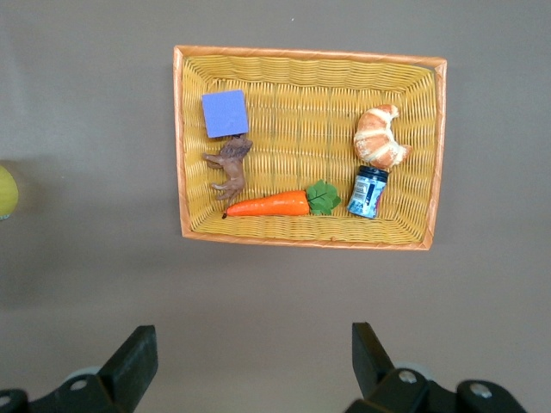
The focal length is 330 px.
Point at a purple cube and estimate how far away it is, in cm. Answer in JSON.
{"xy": [225, 109], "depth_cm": 47.8}
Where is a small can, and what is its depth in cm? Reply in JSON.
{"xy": [372, 180], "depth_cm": 51.8}
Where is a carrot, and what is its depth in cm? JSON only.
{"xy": [320, 198], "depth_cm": 53.2}
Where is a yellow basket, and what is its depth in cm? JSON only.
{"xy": [306, 96], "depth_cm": 53.6}
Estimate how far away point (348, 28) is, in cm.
52.4
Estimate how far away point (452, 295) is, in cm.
59.1
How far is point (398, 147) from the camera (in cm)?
51.7
